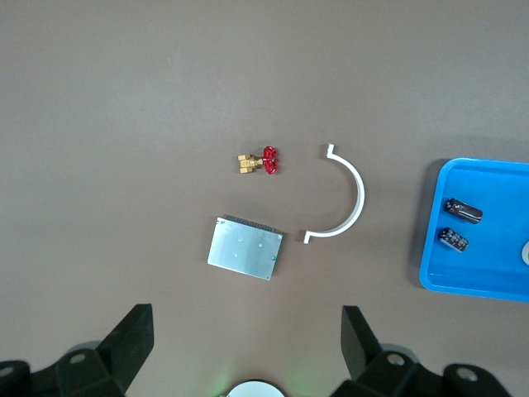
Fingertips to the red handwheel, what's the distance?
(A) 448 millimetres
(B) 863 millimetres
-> A
